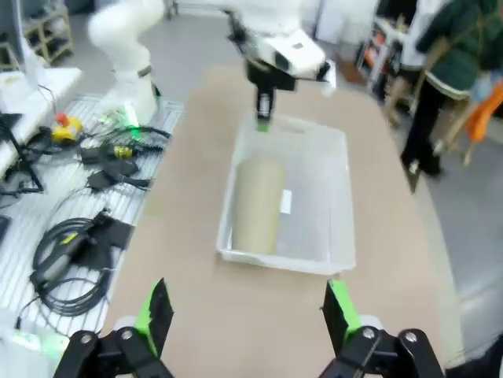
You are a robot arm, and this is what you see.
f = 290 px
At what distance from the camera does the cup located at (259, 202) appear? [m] about 0.441 meters
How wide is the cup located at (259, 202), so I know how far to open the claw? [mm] about 70 millimeters
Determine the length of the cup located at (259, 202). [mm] about 147 millimeters
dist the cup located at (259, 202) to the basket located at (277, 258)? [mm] about 92 millimeters
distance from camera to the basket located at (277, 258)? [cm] about 40.4 centimeters
